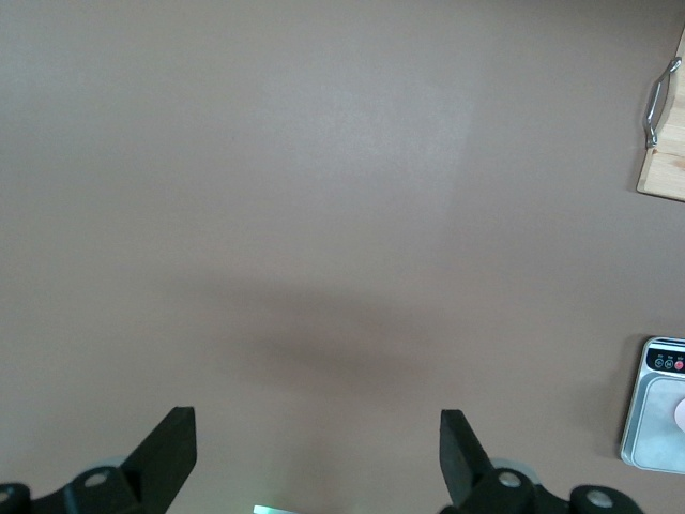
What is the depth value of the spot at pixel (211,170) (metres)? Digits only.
0.583

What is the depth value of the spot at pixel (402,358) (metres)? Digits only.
0.621

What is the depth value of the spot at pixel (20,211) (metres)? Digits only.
0.597

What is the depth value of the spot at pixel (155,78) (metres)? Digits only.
0.565

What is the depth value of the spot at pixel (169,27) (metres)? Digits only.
0.554

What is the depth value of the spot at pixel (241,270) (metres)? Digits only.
0.605

